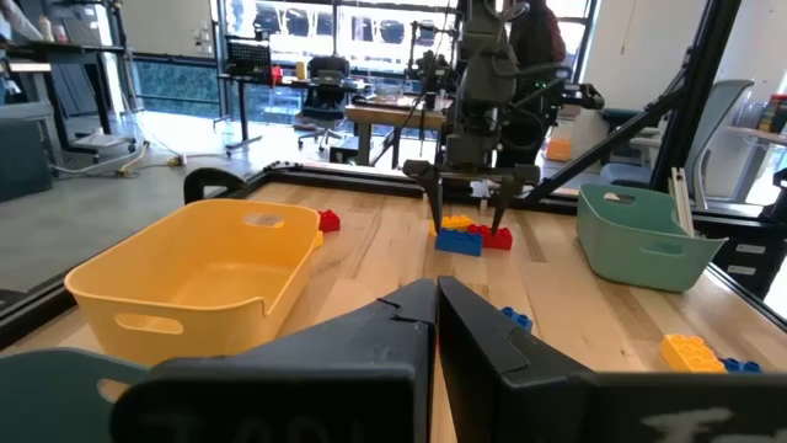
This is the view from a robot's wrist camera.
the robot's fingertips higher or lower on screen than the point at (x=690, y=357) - higher
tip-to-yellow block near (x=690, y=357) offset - right 24.7 cm / down 17.2 cm / forward 19.1 cm
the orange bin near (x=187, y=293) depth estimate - 40.3 cm
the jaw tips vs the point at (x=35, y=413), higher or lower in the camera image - higher
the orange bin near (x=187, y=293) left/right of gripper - left
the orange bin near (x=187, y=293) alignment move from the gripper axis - left 22.5 cm / down 14.7 cm
